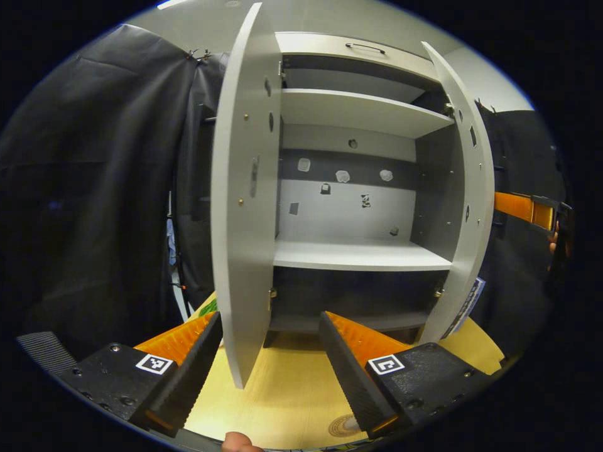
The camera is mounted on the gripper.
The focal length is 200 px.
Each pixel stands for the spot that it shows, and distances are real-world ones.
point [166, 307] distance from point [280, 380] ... 26 inches
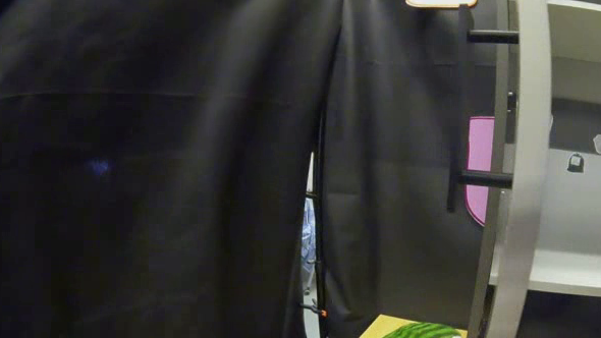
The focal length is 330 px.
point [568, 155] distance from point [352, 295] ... 26 inches
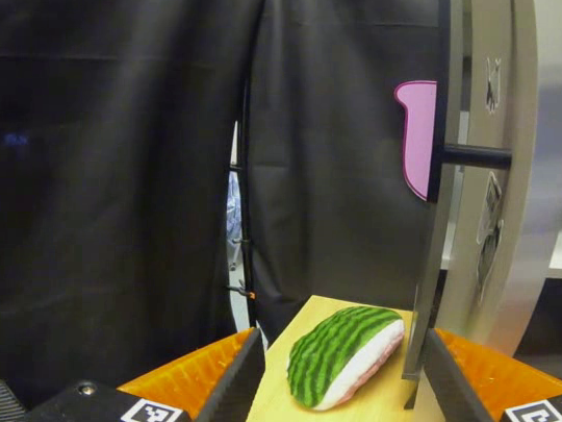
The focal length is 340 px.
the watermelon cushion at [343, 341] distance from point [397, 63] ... 24 inches
